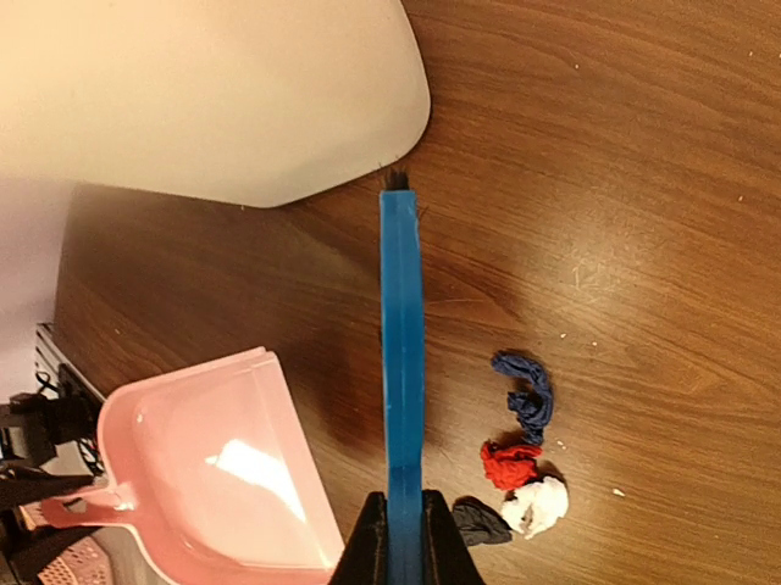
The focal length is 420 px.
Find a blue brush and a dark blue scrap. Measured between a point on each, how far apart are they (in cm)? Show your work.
Blue brush: at (399, 243), depth ≈ 8.5 cm
Dark blue scrap: at (532, 407), depth ≈ 25.0 cm
Offset across the image ≈ 12.2 cm
Depth offset = 25.0 − 8.5 = 16.5 cm
Distance = √(offset across the image² + depth offset²) = √(12.2² + 16.5²) = 20.5 cm
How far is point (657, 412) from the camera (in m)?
0.23
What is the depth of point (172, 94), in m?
0.12
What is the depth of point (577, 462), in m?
0.25
